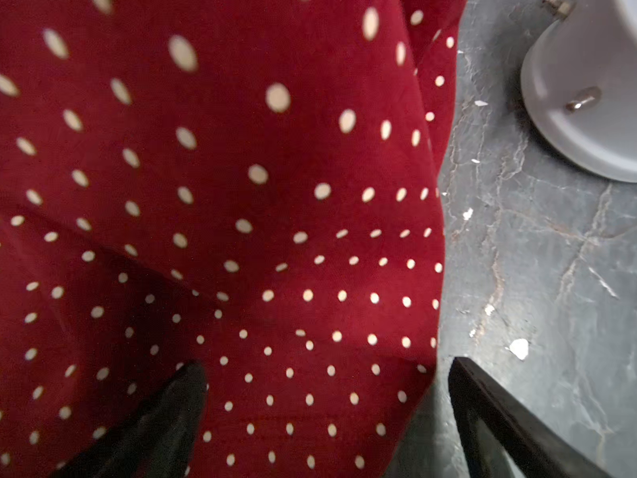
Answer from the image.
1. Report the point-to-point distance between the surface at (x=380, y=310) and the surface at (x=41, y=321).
13.7 centimetres.
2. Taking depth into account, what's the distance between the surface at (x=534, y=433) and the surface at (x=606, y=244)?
10.4 centimetres.
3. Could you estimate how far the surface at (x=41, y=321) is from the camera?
11.3 centimetres.
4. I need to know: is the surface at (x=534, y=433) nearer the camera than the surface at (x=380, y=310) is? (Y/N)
Y.
